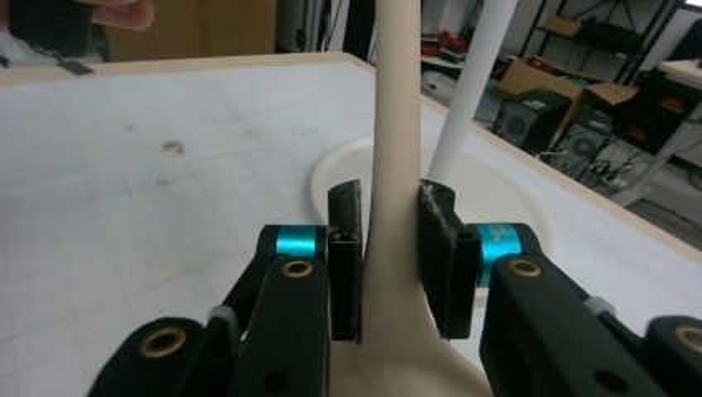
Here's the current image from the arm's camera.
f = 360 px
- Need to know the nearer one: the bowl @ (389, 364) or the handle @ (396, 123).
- the bowl
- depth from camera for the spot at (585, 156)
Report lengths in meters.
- 1.503 m
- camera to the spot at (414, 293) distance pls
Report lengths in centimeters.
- 9.6 cm
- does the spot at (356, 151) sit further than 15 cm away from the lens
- yes
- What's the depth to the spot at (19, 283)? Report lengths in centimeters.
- 19.8 cm
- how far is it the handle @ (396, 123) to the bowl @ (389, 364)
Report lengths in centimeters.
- 7.1 cm
